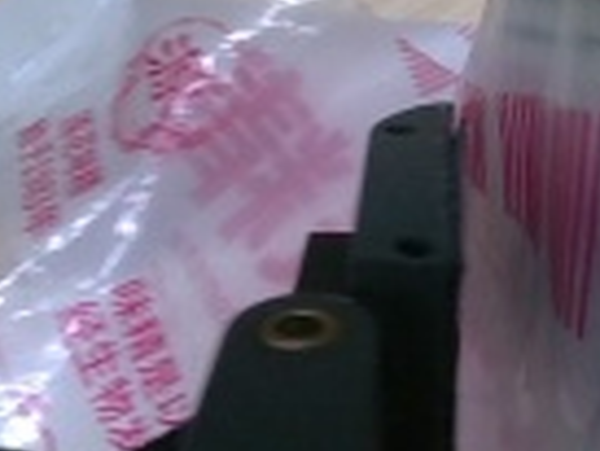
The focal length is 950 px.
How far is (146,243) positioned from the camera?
132 millimetres

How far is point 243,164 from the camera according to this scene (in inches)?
5.27

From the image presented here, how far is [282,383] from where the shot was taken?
0.07 metres

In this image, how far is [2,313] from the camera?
14.3 cm

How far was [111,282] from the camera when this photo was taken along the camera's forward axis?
0.13m

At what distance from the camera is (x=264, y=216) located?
12.9 cm

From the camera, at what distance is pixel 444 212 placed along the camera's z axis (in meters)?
0.08
